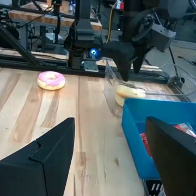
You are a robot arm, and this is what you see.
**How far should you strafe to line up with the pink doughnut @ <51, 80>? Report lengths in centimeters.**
Probably 15 centimeters to the left.

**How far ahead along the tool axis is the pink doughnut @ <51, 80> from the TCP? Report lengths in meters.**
Close to 0.41 meters.

